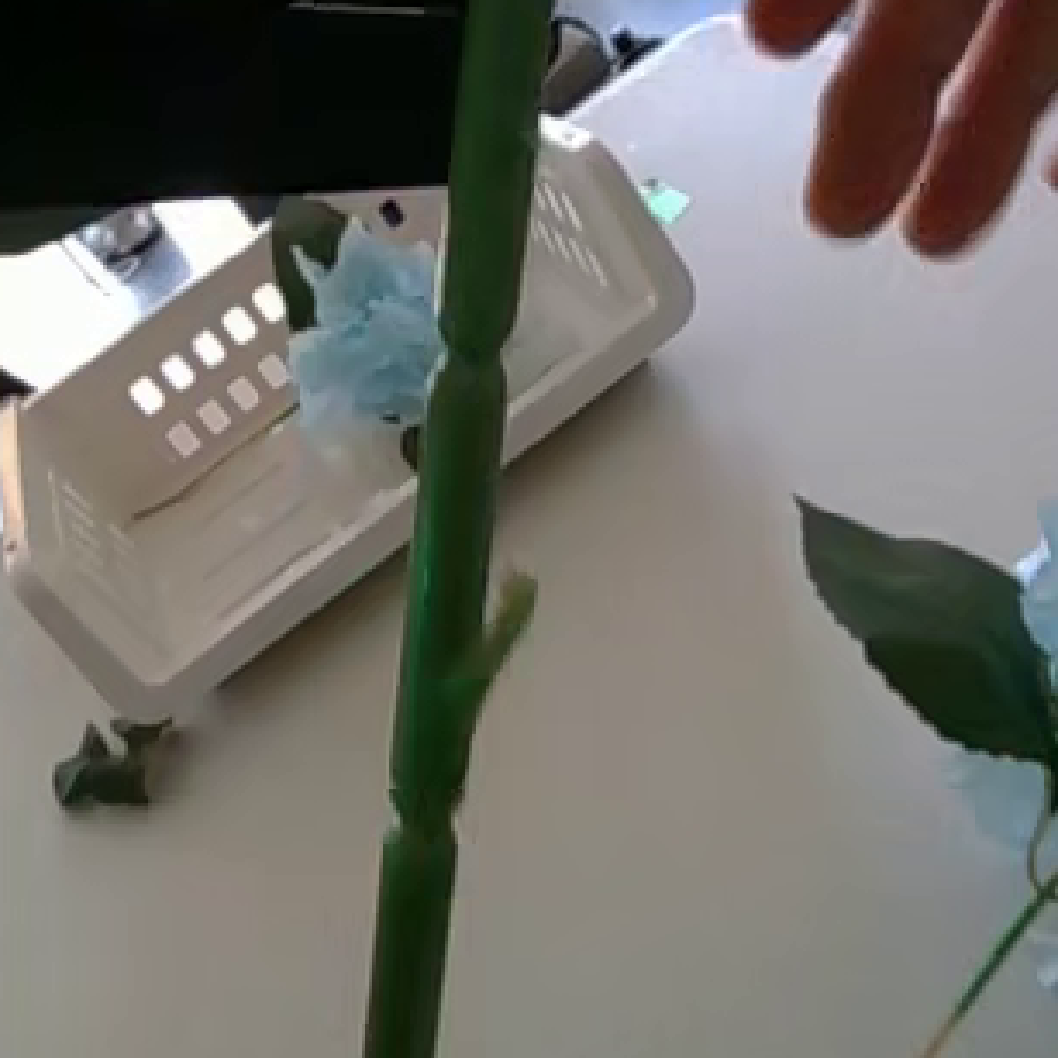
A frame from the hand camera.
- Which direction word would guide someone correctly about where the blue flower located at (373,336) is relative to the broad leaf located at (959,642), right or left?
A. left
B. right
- A
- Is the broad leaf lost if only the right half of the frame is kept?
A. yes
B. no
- B
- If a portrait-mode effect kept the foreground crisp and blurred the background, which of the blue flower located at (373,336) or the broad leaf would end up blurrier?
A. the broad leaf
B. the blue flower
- B
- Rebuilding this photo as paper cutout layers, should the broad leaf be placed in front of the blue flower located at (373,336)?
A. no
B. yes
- B
